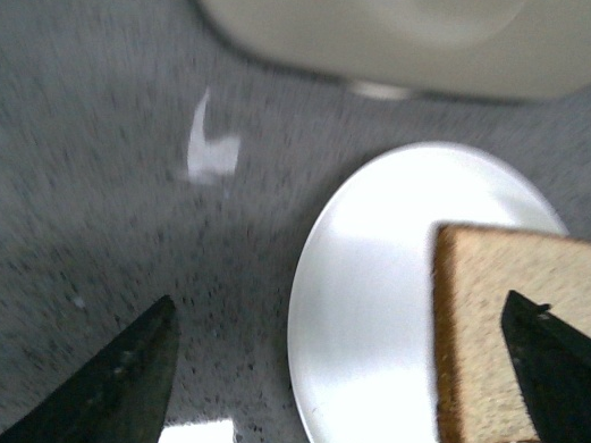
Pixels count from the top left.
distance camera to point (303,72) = 0.218 m
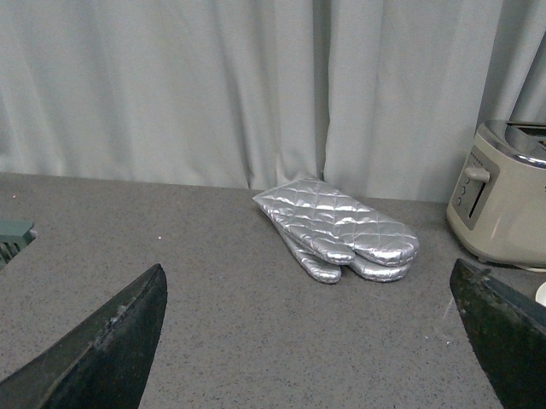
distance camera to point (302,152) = 0.649 m
